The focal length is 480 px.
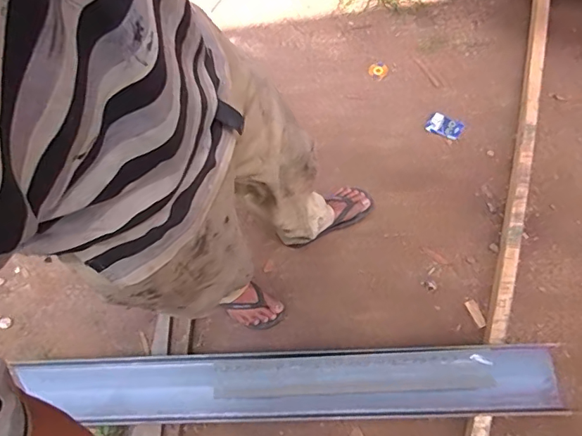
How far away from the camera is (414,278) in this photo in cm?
130.6

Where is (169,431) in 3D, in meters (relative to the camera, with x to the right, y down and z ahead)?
(-0.298, 0.524, 1.176)

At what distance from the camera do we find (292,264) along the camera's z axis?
1.344m

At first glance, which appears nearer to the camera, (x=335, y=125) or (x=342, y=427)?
(x=342, y=427)

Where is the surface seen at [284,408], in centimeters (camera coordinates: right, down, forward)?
(-1.5, 43.9, 110.3)

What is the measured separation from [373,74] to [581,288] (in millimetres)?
872

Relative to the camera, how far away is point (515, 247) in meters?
1.253

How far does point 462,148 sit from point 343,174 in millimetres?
366

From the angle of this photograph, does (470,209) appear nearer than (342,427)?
No

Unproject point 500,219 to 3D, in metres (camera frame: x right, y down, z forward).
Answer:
(0.582, 0.003, 1.337)

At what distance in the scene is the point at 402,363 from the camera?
98.5cm

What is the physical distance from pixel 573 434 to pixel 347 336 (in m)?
0.578

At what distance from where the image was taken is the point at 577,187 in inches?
54.22

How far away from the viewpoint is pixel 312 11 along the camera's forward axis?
1.767 metres

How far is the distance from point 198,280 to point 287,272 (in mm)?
700

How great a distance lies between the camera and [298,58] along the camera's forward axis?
1603 mm

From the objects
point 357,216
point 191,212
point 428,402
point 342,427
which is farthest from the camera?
point 357,216

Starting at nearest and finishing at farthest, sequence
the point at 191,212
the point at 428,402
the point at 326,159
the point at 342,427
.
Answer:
the point at 191,212 < the point at 428,402 < the point at 342,427 < the point at 326,159

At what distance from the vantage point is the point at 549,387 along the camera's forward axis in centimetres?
108.4

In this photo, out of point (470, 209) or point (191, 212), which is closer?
point (191, 212)

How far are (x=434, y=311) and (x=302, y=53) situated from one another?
93.7 cm

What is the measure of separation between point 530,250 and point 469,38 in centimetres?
74.8

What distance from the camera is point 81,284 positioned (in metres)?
1.386
